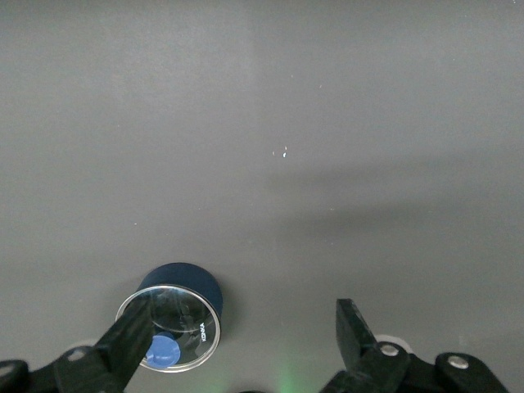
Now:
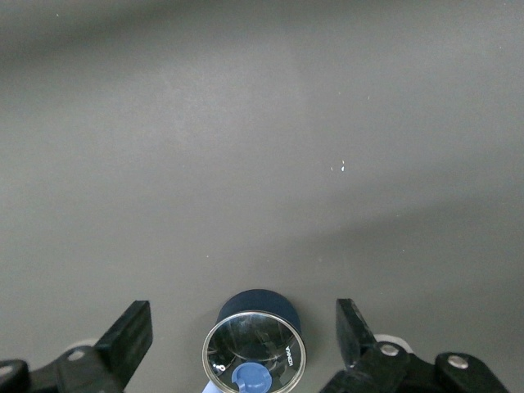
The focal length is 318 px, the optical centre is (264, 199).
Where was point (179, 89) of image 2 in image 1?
[121, 40]
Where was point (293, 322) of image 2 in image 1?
[213, 299]
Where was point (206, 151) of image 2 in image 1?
[144, 114]
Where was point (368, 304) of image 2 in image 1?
[290, 289]
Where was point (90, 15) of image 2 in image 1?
out of view
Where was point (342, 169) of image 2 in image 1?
[284, 155]
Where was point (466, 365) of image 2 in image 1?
on the gripper
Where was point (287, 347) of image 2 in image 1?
[202, 323]
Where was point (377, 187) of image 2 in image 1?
[316, 179]
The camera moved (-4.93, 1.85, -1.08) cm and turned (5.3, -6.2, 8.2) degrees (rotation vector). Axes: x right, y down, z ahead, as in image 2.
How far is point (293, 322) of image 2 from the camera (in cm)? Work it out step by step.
Same point in image 1: (213, 299)
Lens distortion: small
Corrected for the turn = (213, 299) rotated by (-5.3, 6.2, -8.2) degrees = (264, 335)
Parallax in x = 264 - 293 = -29 px
Pixels from centre = 264 - 264 = 0 px
Depth = (focal length * move right - pixels from centre * move ahead) / parallax = (318 * (-4.93) - 0 * (-1.08)) / (-29) = (-1567.74 - 0) / (-29) = -1567.74 / (-29) = 54.1 cm
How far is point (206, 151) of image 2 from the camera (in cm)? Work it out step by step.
Same point in image 1: (144, 114)
Lens distortion: small
Corrected for the turn = (144, 114) rotated by (-5.3, 6.2, -8.2) degrees = (175, 162)
Parallax in x = 175 - 206 = -31 px
Pixels from centre = 175 - 264 = -89 px
Depth = (focal length * move right - pixels from centre * move ahead) / parallax = (318 * (-4.93) - (-89) * (-1.08)) / (-31) = (-1567.74 - 96.12) / (-31) = -1663.86 / (-31) = 53.7 cm
